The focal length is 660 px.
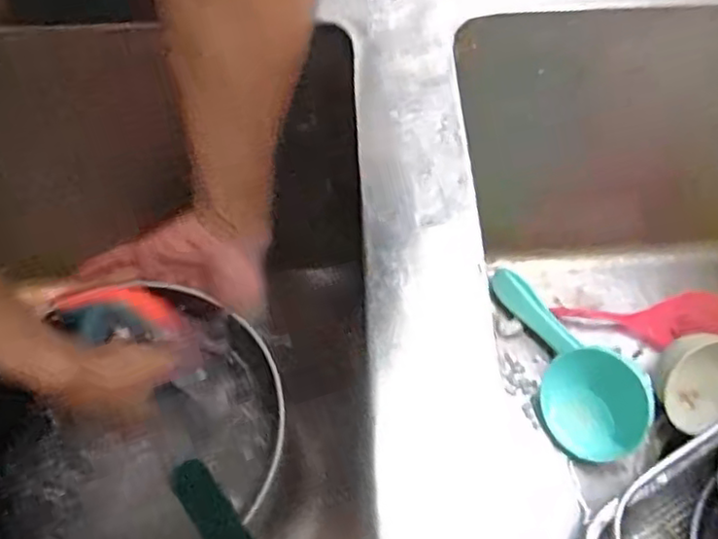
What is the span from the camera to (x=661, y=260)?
66.1 centimetres

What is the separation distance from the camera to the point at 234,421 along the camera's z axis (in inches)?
19.49

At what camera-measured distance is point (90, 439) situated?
54.3cm

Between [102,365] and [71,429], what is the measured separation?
133 mm

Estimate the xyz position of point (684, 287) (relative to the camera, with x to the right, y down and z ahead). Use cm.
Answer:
(32.4, 1.9, 63.6)

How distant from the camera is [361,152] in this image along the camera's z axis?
366 mm

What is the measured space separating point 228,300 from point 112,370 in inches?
3.99

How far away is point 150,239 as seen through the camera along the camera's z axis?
1.681 ft

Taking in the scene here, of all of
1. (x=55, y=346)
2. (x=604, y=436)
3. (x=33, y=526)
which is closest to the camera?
(x=55, y=346)

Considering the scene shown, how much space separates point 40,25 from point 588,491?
58.3 cm

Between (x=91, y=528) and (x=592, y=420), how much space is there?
1.390 feet

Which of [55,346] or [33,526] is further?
[33,526]

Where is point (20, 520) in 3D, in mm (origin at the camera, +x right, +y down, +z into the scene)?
(-241, 181, 481)

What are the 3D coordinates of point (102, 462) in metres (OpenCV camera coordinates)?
(-0.204, 0.155, 0.534)

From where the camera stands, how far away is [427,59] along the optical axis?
39.9 centimetres

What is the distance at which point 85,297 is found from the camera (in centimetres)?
50.9

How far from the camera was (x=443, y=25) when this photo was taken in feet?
1.342

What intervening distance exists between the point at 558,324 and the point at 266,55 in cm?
37.7

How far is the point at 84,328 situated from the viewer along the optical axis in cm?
50.4

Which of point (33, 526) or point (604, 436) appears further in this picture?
point (604, 436)

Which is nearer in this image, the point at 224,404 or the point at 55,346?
the point at 55,346

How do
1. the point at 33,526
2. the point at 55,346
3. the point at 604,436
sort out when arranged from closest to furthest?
the point at 55,346
the point at 33,526
the point at 604,436

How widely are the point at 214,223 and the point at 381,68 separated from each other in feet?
0.534
